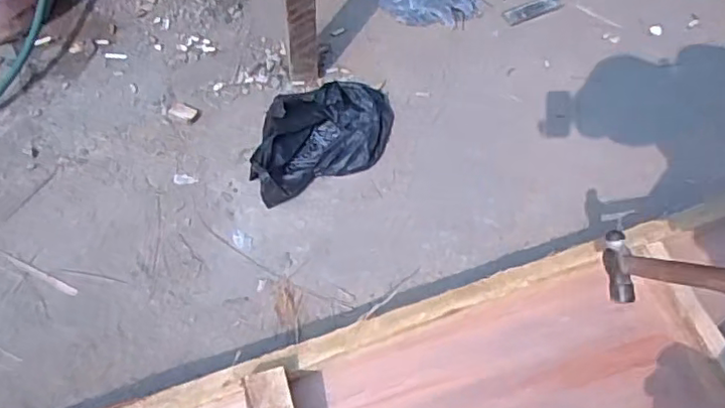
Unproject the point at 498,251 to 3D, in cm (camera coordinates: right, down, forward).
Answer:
(24.3, 8.4, 110.5)

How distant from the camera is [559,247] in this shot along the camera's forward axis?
1.117 m

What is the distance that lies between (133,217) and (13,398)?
1.088 feet

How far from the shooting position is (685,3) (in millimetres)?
1444

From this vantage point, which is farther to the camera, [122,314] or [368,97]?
[368,97]

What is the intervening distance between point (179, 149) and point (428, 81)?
0.528 m

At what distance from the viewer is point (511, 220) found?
3.768ft

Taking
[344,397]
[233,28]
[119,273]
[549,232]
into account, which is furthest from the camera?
[233,28]

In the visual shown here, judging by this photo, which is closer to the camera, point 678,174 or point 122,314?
point 122,314

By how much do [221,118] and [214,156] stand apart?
0.325 ft

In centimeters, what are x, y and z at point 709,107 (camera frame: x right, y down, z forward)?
(73.2, -20.5, 131.2)

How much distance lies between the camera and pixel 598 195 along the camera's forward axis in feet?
3.897

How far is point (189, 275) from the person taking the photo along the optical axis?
1.021 m

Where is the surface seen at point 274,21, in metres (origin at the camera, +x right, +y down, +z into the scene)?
(-0.197, -0.406, 1.349)

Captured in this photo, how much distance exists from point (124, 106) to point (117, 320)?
442mm

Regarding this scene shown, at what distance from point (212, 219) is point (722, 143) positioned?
1.020 m

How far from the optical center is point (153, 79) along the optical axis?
1229 millimetres

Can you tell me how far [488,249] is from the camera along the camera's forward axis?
1.104m

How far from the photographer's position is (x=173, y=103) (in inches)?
47.25

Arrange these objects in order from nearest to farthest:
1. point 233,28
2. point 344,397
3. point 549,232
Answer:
point 344,397, point 549,232, point 233,28

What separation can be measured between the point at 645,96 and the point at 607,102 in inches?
3.41

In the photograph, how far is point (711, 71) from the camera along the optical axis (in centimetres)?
135.4

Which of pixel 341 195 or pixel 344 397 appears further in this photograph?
pixel 341 195
